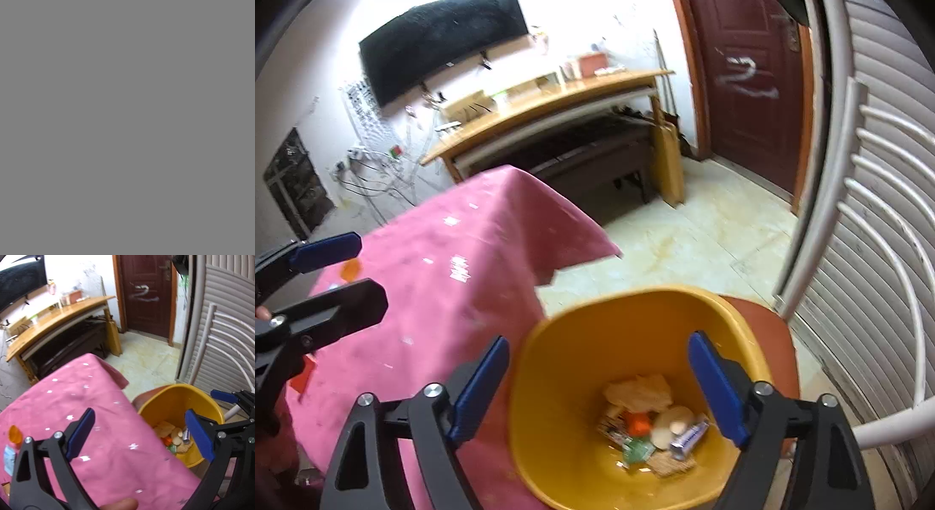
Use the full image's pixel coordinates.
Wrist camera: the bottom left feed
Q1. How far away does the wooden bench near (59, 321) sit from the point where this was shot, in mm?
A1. 744 millimetres

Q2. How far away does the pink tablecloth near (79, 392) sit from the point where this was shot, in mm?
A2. 225 millimetres

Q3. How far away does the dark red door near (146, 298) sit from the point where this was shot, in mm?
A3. 1307 millimetres

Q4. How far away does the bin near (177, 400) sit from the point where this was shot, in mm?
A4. 376 millimetres

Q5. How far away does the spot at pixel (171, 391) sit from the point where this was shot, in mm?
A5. 345 millimetres

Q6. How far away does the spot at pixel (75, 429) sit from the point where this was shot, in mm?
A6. 83 millimetres

